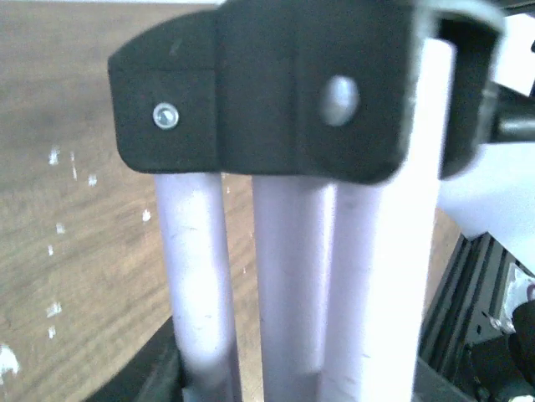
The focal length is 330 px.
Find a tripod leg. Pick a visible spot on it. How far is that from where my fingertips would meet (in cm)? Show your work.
Where the fingertips would meet: at (272, 323), depth ≈ 9.5 cm
Tripod leg: at (190, 198), depth ≈ 6.7 cm
Ahead = object depth − fingertip depth = 6.7 − 9.5 = -2.8 cm
Right of the fingertips ≈ -1.7 cm
Down from the fingertips ≈ -3.6 cm
Distance = √(ahead² + right² + down²) = √((-2.8)² + (-1.7)² + (-3.6)²) = 4.9 cm
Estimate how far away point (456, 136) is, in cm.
5.5
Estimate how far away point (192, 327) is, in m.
0.072
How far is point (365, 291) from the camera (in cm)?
5.5
